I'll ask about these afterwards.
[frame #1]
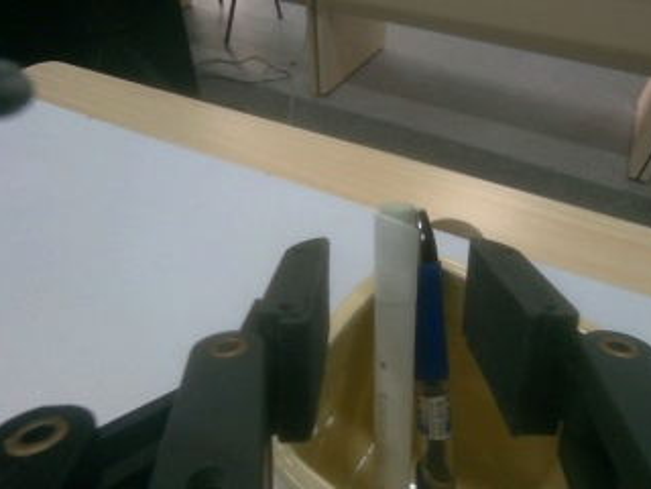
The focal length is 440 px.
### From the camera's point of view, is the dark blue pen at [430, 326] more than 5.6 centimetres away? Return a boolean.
true

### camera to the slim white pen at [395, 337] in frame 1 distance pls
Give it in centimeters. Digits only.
12.8

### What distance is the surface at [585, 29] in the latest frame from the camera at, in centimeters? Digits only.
119.0

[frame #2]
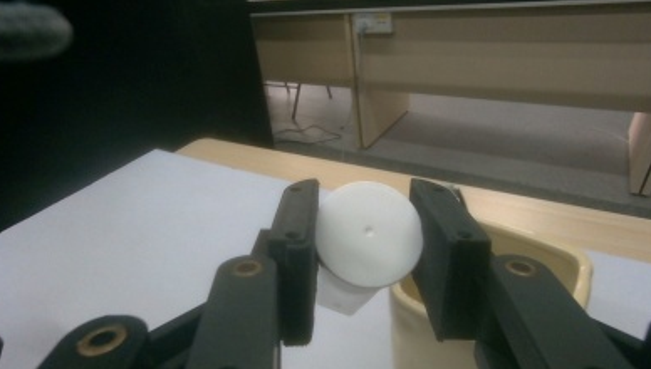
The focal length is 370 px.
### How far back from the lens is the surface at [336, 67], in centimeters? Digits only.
172.2

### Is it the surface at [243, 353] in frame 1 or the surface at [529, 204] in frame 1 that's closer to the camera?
surface at [243, 353] in frame 1

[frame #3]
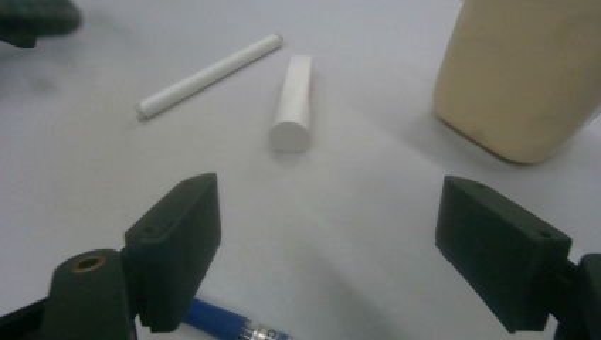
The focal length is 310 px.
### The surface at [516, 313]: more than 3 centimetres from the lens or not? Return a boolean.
true

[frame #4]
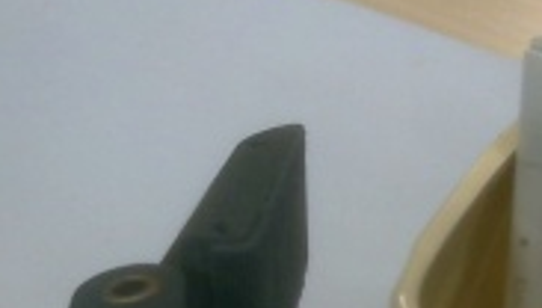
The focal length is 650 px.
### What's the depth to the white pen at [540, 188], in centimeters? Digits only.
13.8

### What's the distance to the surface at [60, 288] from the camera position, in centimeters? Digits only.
27.4

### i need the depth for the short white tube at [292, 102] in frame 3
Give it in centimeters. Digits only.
20.3

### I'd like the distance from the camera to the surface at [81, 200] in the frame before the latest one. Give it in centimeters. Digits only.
18.8

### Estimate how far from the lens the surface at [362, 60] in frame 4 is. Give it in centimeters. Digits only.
33.3

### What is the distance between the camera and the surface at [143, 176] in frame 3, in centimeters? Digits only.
20.0

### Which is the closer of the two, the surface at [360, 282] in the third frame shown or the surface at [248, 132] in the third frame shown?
surface at [360, 282] in the third frame shown

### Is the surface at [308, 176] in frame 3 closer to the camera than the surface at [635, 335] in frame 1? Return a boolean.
true

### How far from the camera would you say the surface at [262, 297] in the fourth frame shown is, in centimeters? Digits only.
7.3

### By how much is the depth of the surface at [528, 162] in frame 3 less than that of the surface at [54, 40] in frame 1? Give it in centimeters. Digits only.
97.5

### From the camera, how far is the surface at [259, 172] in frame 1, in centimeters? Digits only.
36.2

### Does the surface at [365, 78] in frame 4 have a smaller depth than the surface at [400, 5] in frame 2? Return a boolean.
true

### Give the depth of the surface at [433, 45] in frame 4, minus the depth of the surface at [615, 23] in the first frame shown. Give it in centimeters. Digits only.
-81.2

